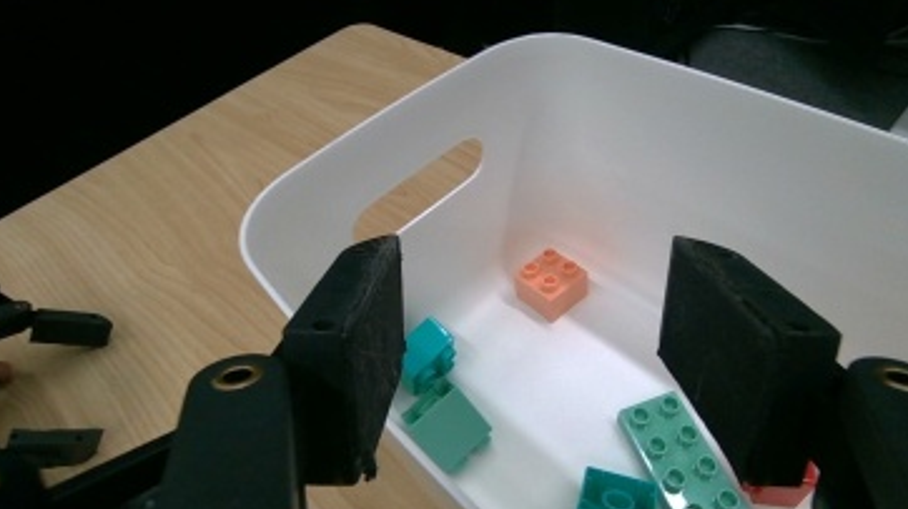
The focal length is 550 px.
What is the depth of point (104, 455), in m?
0.305
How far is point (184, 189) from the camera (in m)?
0.458
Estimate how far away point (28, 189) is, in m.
0.777
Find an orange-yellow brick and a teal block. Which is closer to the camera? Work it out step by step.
Orange-yellow brick: pixel (548, 279), depth ≈ 31.2 cm
Teal block: pixel (703, 500), depth ≈ 24.0 cm
Comparison: 24.0 < 31.2
Closer to the camera: teal block
